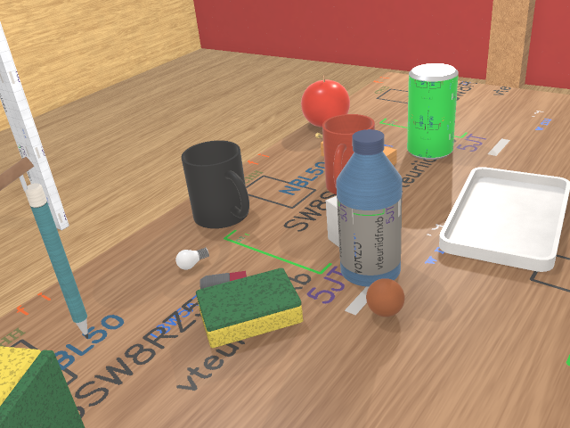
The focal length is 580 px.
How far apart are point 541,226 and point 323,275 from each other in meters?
0.259

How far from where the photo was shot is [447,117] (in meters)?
0.792

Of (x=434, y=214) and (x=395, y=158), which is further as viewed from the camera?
(x=395, y=158)

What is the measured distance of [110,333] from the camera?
571mm

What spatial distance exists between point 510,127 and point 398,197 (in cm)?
43.2

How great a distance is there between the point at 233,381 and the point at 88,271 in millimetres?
257

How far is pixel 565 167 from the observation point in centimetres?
77.3

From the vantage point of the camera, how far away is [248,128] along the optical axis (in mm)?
2681

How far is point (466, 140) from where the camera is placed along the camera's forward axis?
0.870 meters

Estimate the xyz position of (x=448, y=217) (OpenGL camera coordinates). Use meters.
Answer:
(0.190, -0.004, -0.667)

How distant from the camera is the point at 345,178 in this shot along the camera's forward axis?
554 millimetres

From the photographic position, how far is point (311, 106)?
92.0 centimetres

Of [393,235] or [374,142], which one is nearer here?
[374,142]

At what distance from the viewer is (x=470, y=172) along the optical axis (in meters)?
0.753

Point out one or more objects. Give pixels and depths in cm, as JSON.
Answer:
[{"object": "ball", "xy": [385, 297], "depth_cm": 53.4}, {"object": "pen", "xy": [57, 255], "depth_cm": 39.3}, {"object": "sponge", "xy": [248, 307], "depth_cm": 54.3}, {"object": "can", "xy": [432, 111], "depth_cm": 78.4}]

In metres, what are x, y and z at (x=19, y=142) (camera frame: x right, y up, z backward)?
(-0.883, 0.238, -1.911)

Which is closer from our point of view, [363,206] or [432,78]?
[363,206]

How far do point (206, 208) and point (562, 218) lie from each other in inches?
16.22
